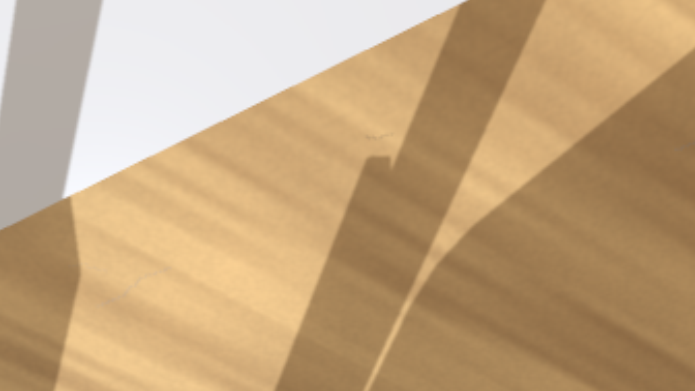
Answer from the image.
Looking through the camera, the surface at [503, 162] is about 10 cm away.
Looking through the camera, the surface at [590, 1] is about 9 cm away.
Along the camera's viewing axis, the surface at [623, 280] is 11 cm out.
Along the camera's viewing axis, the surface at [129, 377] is 12 cm out.
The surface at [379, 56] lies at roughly 10 cm from the camera.
